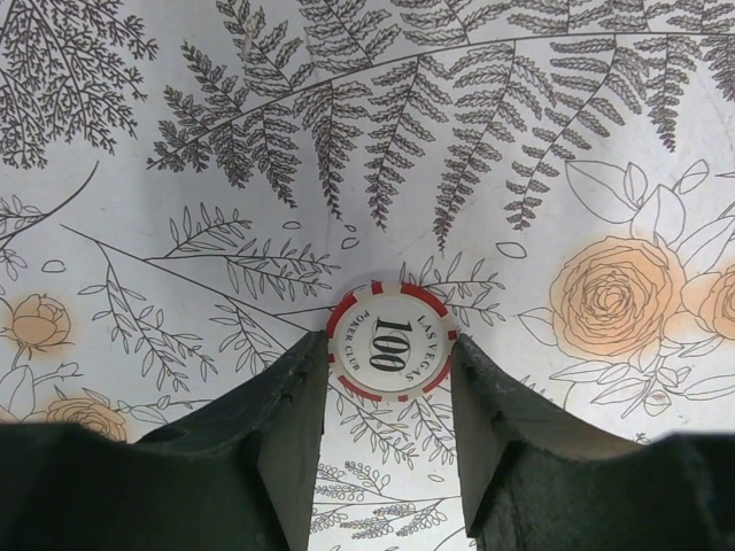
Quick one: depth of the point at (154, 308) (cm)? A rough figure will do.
Close to 15 centimeters.
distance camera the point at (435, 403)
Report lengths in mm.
Somewhere near 159 millimeters.
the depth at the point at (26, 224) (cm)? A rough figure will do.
The point at (26, 224) sits about 14 centimeters away.
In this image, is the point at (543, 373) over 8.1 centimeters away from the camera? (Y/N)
Y
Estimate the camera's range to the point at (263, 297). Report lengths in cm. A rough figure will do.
About 15 centimeters from the camera.
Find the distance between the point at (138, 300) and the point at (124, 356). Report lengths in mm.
They're about 21 millimeters apart.
